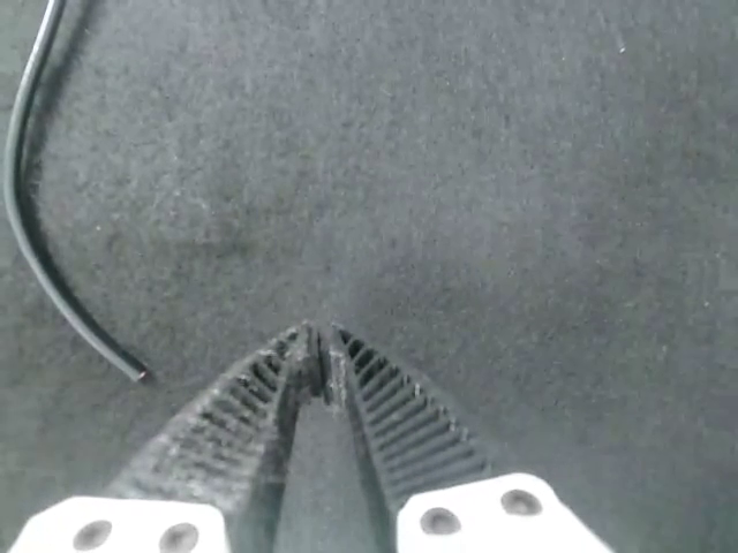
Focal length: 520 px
Find the distance between the spot at pixel (569, 273) and the spot at pixel (317, 274). (in centimeters) Return JSON.
Answer: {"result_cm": 7.2}
7 cm — is the spot at pixel (223, 92) closer than that to the camera? Return JSON.
Answer: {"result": false}
What depth does the camera see the spot at pixel (549, 85) at, in centimeters? Return JSON.
Answer: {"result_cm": 15.4}
In this picture, how far from the camera is the spot at pixel (96, 356), in centimeters? Return JSON.
Answer: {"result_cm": 14.8}
does the spot at pixel (701, 485) exceed 7 cm in distance from the camera
Return JSON.
Answer: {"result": true}
How far into the scene is the spot at pixel (569, 273), counting from the camera, in centimeters? Return JSON.
Answer: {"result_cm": 15.1}
